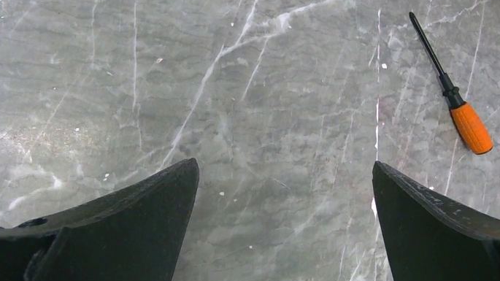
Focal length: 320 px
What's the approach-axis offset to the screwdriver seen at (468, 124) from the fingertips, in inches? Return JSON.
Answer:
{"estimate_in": 6.2}
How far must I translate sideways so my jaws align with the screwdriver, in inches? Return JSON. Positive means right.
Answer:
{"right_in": 8.1}
